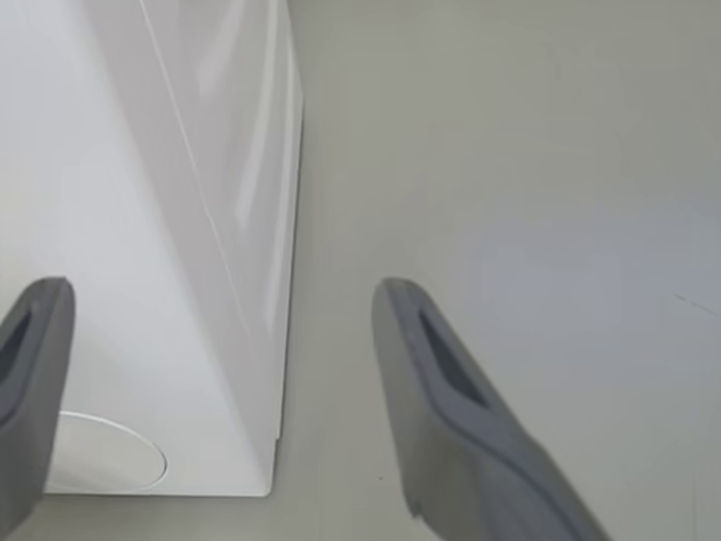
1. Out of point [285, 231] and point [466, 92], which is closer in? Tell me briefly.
Point [285, 231], I think.
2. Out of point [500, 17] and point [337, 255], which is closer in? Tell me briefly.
Point [337, 255], I think.
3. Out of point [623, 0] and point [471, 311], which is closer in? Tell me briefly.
Point [471, 311], I think.
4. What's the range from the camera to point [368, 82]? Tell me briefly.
Looks like 77.4 centimeters.
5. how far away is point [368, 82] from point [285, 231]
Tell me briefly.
28.4 centimeters or so.
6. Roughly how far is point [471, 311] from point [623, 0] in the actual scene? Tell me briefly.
Approximately 45.0 centimeters.
